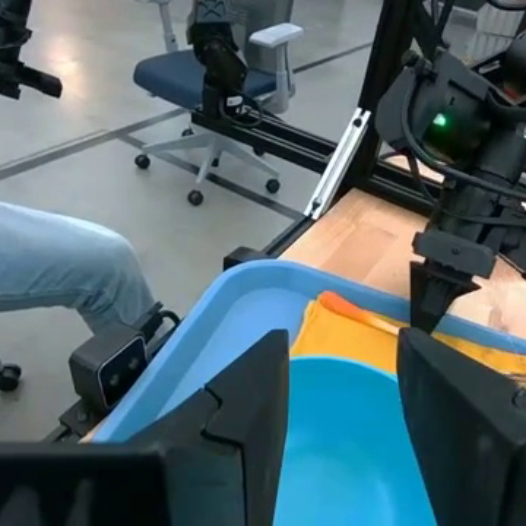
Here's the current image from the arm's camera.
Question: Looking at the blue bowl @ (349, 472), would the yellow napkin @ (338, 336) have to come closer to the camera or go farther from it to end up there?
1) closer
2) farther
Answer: 1

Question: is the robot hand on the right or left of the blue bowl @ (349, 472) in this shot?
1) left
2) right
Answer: 1

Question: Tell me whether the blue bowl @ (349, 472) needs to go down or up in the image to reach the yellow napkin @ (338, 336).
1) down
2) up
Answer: 2

